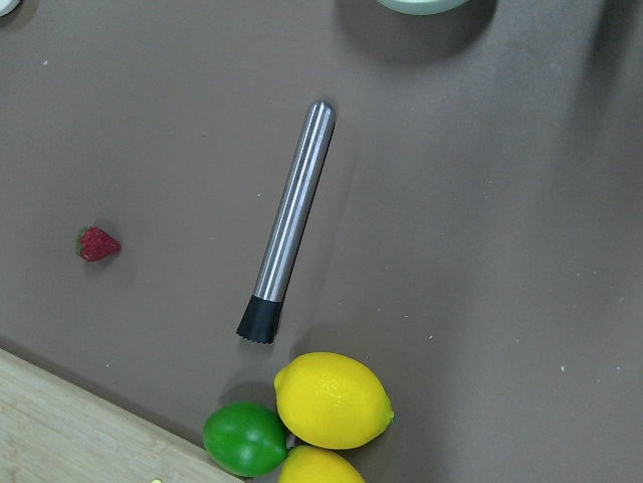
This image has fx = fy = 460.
1. 1.3 centimetres: is the steel muddler wider than that? Write 1 for yes and 0 for no.
1
2. Need the steel muddler's length. Roughly is fine. Write numbers in words.
twenty-one centimetres
3. how far away is the strawberry from the camera in this shot
Roughly is fine. Write numbers in words.
forty-two centimetres
4. please estimate depth for the steel muddler
Roughly is fine. Write numbers in words.
thirty-nine centimetres
